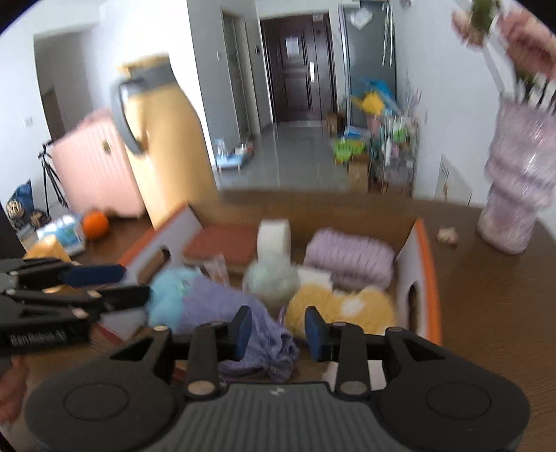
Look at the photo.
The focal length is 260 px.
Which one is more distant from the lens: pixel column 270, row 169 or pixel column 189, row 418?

pixel column 270, row 169

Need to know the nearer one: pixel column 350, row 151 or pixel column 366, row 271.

pixel column 366, row 271

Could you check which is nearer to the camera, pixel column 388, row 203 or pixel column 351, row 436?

pixel column 351, row 436

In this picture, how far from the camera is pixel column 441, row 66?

885 mm

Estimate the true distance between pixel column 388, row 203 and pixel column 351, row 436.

451 mm

